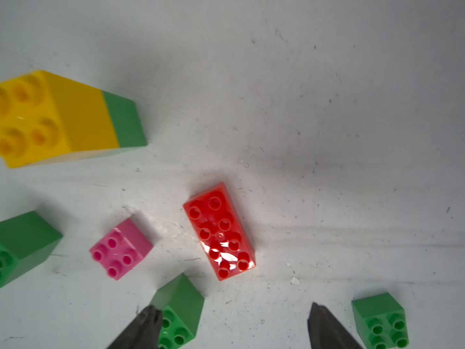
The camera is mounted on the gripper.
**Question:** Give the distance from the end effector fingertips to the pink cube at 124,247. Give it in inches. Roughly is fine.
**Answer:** 4 inches

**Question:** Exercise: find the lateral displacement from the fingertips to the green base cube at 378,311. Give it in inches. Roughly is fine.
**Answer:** Right by 4 inches

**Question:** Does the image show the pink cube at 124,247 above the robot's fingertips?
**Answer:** Yes

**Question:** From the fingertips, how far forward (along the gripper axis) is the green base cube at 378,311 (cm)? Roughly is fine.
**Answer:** 5 centimetres

